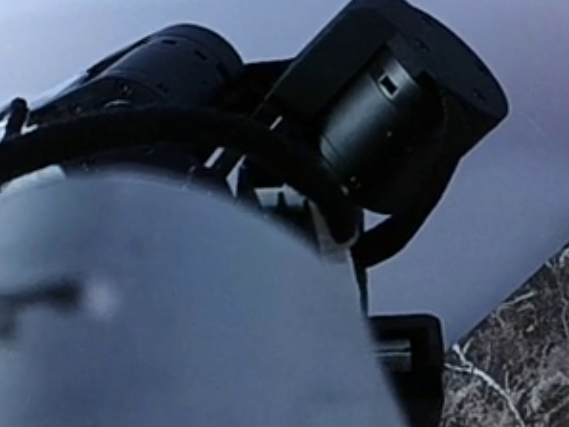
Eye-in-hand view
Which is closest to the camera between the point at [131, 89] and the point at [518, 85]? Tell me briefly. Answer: The point at [131, 89] is nearer the lens.
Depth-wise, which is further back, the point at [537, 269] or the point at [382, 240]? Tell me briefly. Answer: The point at [537, 269] is the farther one.
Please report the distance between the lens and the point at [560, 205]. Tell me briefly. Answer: The point at [560, 205] sits about 63.0 centimeters away.
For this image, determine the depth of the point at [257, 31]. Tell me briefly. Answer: Roughly 58.3 centimeters.
